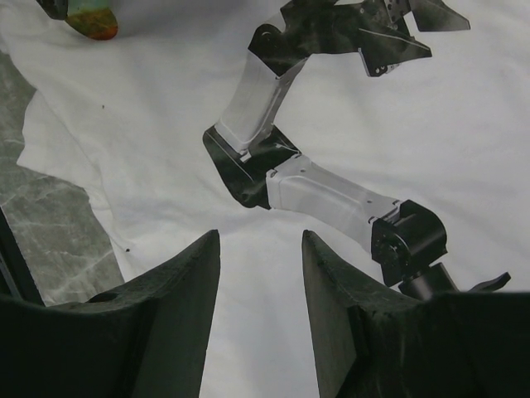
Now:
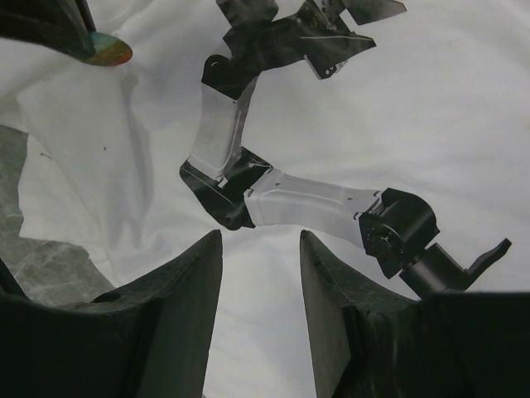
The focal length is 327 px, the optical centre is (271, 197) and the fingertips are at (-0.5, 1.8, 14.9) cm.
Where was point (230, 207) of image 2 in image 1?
[250, 184]
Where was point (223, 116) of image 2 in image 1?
[261, 89]
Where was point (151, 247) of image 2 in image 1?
[157, 204]
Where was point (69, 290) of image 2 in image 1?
[58, 232]
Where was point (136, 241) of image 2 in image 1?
[141, 196]
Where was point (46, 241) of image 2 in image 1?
[45, 176]
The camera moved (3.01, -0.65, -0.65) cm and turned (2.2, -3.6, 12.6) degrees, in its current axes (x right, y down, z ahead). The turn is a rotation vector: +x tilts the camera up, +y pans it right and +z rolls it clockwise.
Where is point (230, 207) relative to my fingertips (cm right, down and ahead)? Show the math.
In image 1: (250, 184)
Lens distortion: small
Corrected for the turn = (250, 184) rotated by (-2.2, 3.6, -12.6) degrees = (269, 199)
Shift in x = 269 - 230 = 39 px
Pixels from centre = 269 - 271 = -2 px
Depth = (focal length * move right - pixels from centre * move ahead) / shift = (327 * 3.01 - (-2) * (-0.65)) / 39 = (984.27 - 1.3) / 39 = 982.97 / 39 = 25.2 cm
Right of the camera = (x - centre x) * depth / focal length = (230 - 271) * 25.2 / 327 = -3.2 cm
Down from the camera = (y - centre y) * depth / focal length = (207 - 197) * 25.2 / 327 = 0.8 cm
From the fingertips = (right, down, depth) - fingertips = (-3.2, 0.8, 25.2) - (-0.5, 1.8, 14.9) = (-2.7, -1.0, 10.3) cm
Between the fingers? no
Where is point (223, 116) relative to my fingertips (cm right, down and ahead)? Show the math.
In image 1: (261, 89)
Lens distortion: small
Corrected for the turn = (261, 89) rotated by (-2.2, 3.6, -12.6) degrees = (260, 105)
Shift in x = 260 - 223 = 37 px
Pixels from centre = 260 - 271 = -11 px
Depth = (focal length * move right - pixels from centre * move ahead) / shift = (327 * 3.01 - (-11) * (-0.65)) / 37 = (984.27 - 7.15) / 37 = 977.12 / 37 = 26.4 cm
Right of the camera = (x - centre x) * depth / focal length = (223 - 271) * 26.4 / 327 = -3.9 cm
Down from the camera = (y - centre y) * depth / focal length = (116 - 197) * 26.4 / 327 = -6.5 cm
From the fingertips = (right, down, depth) - fingertips = (-3.9, -6.5, 26.4) - (-0.5, 1.8, 14.9) = (-3.4, -8.3, 11.5) cm
Between the fingers? no
